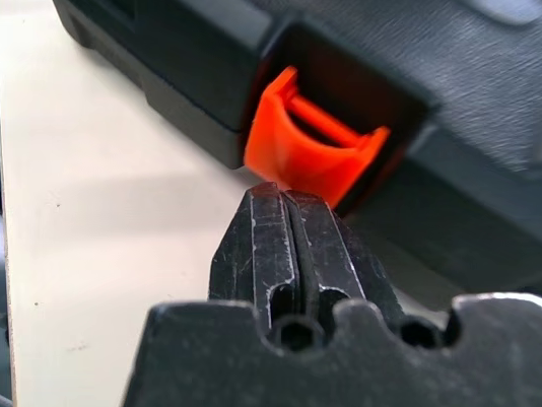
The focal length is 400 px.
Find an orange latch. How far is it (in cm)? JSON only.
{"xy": [323, 143], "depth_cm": 8.9}
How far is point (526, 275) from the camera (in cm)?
8.2
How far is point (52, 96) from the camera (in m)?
0.141
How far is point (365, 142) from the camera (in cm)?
8.4
